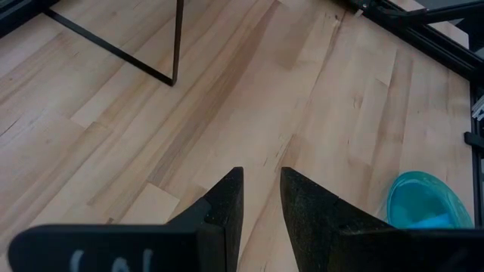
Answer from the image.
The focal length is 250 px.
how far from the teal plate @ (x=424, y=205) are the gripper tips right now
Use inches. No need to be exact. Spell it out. sixteen inches
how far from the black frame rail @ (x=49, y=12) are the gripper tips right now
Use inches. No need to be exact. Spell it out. sixteen inches
